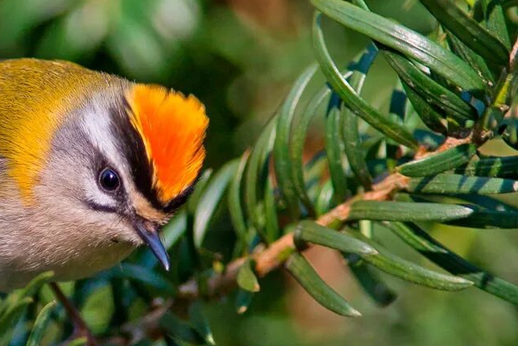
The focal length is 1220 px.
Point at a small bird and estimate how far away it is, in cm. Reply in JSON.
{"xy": [28, 157], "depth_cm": 26.2}
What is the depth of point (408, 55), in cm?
16.7
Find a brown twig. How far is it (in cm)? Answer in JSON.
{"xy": [280, 245], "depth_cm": 19.4}
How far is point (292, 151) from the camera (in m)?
0.19
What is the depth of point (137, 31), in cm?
23.7
